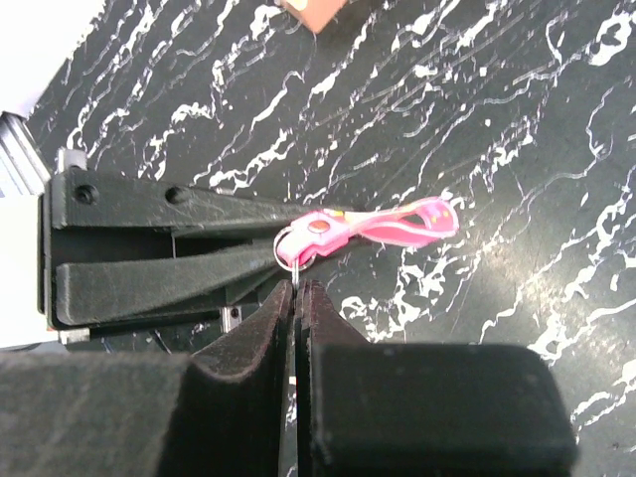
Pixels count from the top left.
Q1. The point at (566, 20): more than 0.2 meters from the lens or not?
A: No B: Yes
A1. B: Yes

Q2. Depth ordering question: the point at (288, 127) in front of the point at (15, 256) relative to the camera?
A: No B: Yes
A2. A: No

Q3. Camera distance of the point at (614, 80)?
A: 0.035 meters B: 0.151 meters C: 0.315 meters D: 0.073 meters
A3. C: 0.315 meters

